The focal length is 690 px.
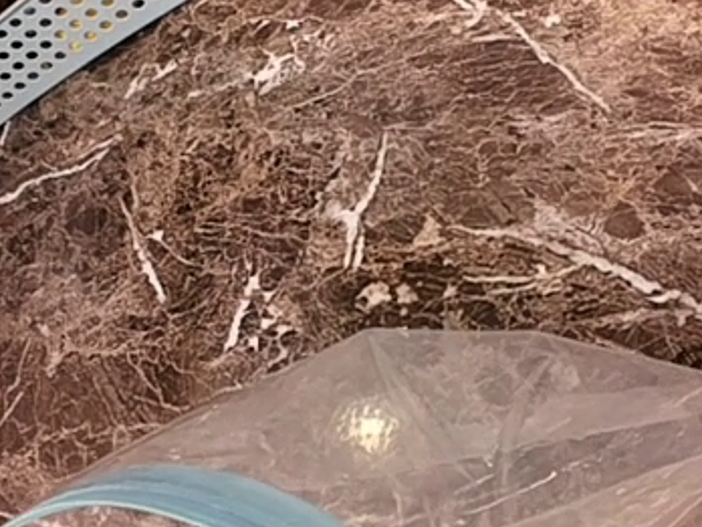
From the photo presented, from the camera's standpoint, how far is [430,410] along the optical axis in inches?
10.20

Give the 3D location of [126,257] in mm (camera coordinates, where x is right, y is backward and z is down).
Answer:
(-129, -384, -4)

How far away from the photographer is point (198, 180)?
1.244ft

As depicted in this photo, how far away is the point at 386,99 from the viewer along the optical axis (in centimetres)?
34.2

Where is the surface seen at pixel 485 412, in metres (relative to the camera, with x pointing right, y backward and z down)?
(0.049, -0.248, 0.055)

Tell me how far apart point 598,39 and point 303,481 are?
0.24 meters

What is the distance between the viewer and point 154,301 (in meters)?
0.36

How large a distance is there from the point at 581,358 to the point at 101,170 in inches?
12.54

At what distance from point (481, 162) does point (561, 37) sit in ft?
0.25

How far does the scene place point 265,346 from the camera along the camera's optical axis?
0.32 m

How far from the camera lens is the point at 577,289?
263mm

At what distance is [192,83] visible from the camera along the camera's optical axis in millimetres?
415

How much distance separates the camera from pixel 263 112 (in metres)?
0.38

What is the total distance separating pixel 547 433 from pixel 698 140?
0.14 m

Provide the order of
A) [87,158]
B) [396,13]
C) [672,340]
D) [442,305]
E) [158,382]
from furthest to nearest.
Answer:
[87,158] > [396,13] > [158,382] > [442,305] > [672,340]

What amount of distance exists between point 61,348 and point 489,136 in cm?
26.9

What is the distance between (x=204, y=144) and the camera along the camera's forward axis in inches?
15.29

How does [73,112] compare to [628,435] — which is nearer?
[628,435]

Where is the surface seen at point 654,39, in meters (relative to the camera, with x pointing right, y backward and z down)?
(0.138, -0.289, -0.107)

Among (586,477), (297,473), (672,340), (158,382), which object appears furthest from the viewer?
(158,382)

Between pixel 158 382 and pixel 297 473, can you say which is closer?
pixel 297 473

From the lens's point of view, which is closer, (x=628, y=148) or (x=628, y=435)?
(x=628, y=435)

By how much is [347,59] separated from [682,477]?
266mm
